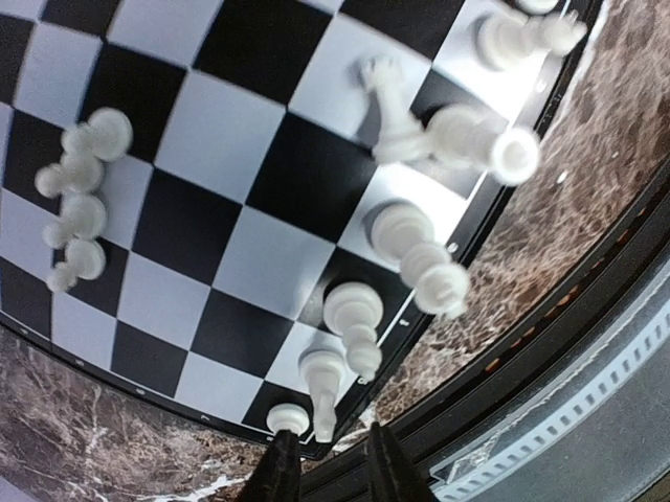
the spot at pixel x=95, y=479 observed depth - 199 millimeters
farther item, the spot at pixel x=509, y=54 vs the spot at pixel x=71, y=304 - the spot at pixel x=71, y=304
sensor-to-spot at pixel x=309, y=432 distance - 149 millimeters
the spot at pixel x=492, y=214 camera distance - 113 millimeters
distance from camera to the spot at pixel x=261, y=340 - 127 millimeters
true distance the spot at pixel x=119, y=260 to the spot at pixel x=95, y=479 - 220 millimeters
